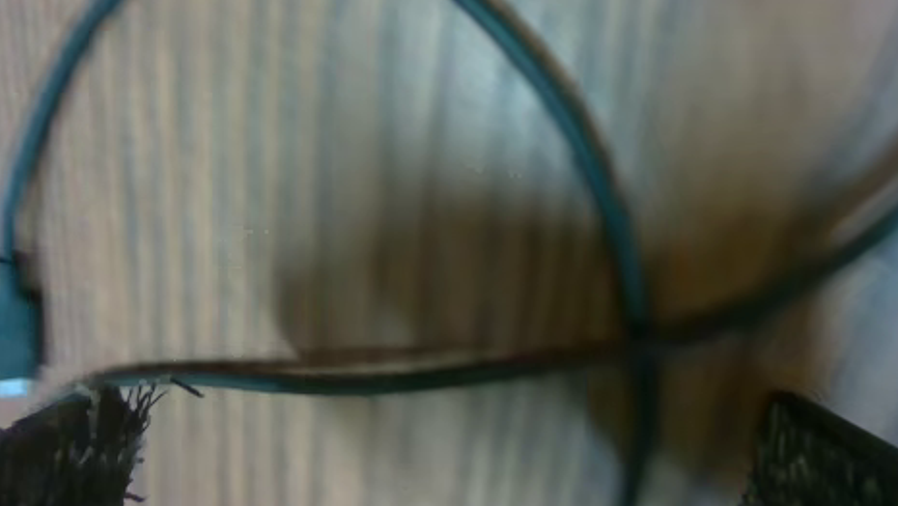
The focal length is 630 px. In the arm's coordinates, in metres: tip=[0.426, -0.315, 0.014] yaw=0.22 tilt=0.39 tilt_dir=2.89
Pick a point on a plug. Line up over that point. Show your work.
Plug: pixel (10, 311)
Where the gripper would land: (498, 346)
Offset right in the picture ~ -0.128 m
Offset up in the picture ~ -0.013 m (measured parallel to the ground, though from here the point appears above the landing spot)
Picture right, in the arm's axes = (cos(yaw), sin(yaw)) = (cos(0.22), sin(0.22)) = (0.976, 0.218)
Picture up, in the arm's axes = (-sin(yaw), cos(yaw)) = (-0.218, 0.976)
Move = offset right * picture right + offset up * picture up = -0.128 * (0.976, 0.218) + (-0.013) * (-0.218, 0.976) = (-0.122, -0.041) m
Target = tip + move = (0.426, -0.315) + (-0.122, -0.041) = (0.304, -0.356) m
Length of the move = sqrt((-0.122)**2 + (-0.041)**2) = 0.129 m
Lined up to begin with (within 0.02 m)? 0.129 >= 0.02, so no
